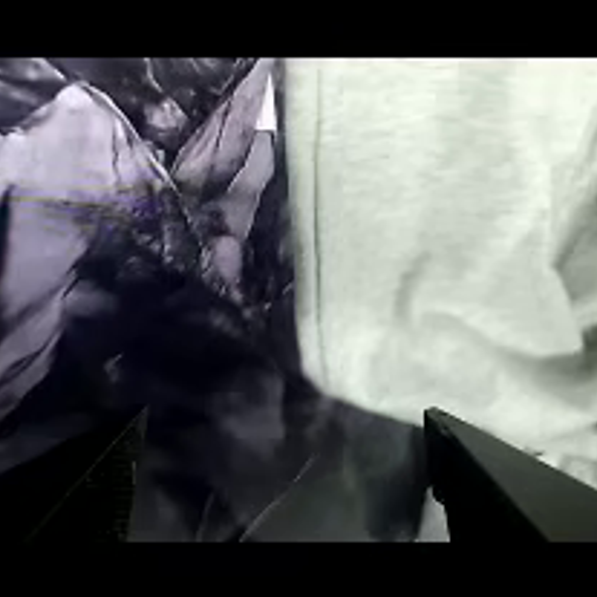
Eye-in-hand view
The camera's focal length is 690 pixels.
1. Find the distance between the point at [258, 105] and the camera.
Approximately 8.3 in.
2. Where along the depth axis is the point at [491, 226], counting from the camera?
Approximately 11.9 in.
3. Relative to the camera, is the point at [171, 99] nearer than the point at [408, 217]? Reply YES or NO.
YES.
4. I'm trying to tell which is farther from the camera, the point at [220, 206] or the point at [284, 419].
The point at [284, 419].
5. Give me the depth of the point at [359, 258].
Approximately 10.5 in.
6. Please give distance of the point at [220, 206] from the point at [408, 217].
Approximately 3.4 in.
